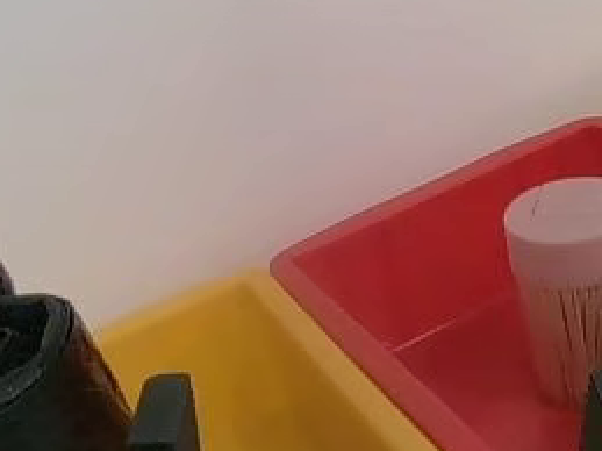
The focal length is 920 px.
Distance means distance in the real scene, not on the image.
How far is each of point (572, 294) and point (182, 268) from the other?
0.641 ft

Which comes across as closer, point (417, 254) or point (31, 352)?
point (31, 352)

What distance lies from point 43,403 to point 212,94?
0.278m

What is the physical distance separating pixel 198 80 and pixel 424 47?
4.82 inches

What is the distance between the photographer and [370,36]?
0.470 metres

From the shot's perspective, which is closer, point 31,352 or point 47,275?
point 31,352

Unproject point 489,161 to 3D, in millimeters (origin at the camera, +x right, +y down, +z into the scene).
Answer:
(96, -32, 465)

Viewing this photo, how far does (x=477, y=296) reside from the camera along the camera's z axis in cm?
46.8

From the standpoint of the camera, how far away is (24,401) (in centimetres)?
18.2

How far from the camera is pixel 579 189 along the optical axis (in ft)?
1.280

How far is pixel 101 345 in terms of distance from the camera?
385 millimetres

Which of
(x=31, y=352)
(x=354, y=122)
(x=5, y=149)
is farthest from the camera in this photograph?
(x=354, y=122)

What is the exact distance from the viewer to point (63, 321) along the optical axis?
19.9 cm

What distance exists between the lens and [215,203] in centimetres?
46.2

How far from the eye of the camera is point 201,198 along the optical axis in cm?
45.8

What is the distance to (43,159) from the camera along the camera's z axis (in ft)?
1.380

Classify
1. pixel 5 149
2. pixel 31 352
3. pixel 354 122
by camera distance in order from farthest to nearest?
pixel 354 122 → pixel 5 149 → pixel 31 352

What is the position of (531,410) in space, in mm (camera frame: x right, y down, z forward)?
(104, 83, 400)

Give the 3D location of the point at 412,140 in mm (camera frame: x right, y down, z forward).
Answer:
(61, -45, 499)

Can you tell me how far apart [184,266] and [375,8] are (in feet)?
0.523

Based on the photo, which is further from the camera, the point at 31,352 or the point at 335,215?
the point at 335,215

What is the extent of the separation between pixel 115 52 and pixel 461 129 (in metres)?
0.193

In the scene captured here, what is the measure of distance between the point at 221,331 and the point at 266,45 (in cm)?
14.0
